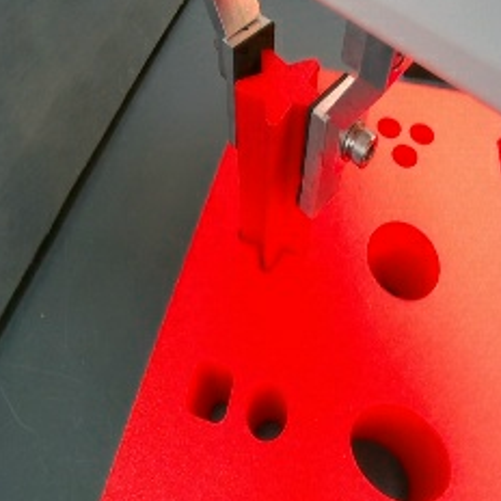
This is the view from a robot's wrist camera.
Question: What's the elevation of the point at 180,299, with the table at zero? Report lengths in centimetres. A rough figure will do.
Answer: 5

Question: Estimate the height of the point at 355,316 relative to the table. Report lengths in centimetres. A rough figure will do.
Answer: 5

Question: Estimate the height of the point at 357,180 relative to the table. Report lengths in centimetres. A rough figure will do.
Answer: 5

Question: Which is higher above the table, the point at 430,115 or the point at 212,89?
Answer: point at 430,115

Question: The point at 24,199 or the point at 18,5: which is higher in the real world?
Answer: point at 18,5

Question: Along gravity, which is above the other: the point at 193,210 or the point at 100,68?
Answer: point at 100,68

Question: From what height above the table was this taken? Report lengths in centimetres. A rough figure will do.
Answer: 20

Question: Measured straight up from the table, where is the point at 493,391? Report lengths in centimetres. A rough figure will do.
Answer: 5

